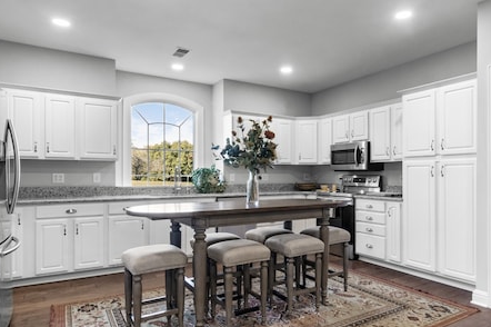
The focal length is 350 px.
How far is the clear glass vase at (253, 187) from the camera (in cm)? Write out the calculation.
Opposite edges: (252, 170), (252, 204)
Physical size ≈ 30.2 cm
Size in pixels = 204 - 170 = 34 px
Depth = focal length · physical size / size in pixels = 350 · 30.2 / 34 = 310.9 cm
